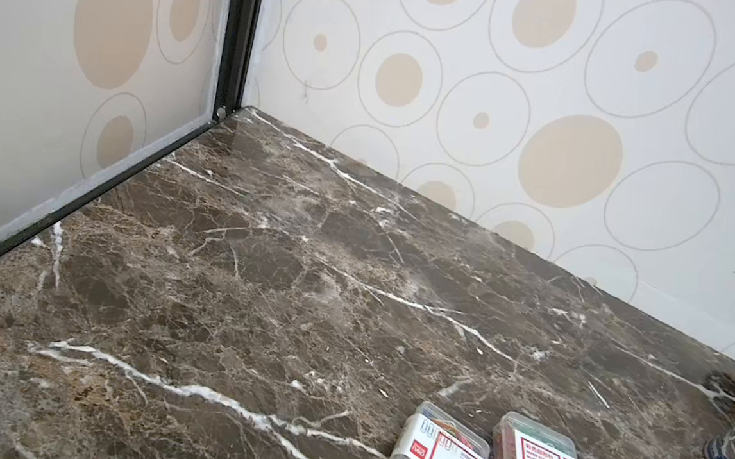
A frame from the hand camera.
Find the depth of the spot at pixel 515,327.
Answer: ~46.1 centimetres
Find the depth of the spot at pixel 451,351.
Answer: ~39.2 centimetres
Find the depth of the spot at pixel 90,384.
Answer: ~22.9 centimetres
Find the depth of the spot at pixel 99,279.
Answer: ~28.8 centimetres
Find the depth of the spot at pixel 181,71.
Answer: ~52.1 centimetres
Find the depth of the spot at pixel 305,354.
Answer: ~32.0 centimetres
